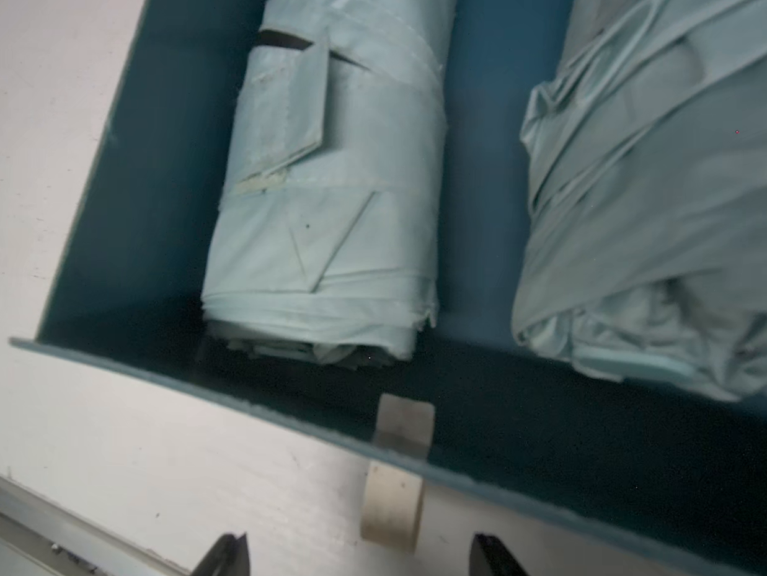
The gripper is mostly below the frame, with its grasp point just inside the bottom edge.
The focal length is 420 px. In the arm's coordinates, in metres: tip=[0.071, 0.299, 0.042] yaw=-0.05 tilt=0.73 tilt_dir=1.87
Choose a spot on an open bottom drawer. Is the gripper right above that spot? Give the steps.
Open bottom drawer: pixel (588, 466)
Going straight down, the gripper lands at: (360, 549)
Offset right in the picture ≈ 0.057 m
Offset up in the picture ≈ 0.018 m
Picture right, in the arm's axes = (cos(yaw), sin(yaw)) = (cos(-0.05), sin(-0.05)) = (0.999, -0.050)
Picture up, in the arm's axes = (-sin(yaw), cos(yaw)) = (0.050, 0.999)
Move = offset right * picture right + offset up * picture up = 0.057 * (0.999, -0.050) + 0.018 * (0.050, 0.999) = (0.058, 0.015) m
Goal = tip + move = (0.071, 0.299) + (0.058, 0.015) = (0.129, 0.314) m
Length of the move = sqrt(0.058^2 + 0.015^2) = 0.060 m
Lined up (within 0.02 m)? 0.060 >= 0.02, so no
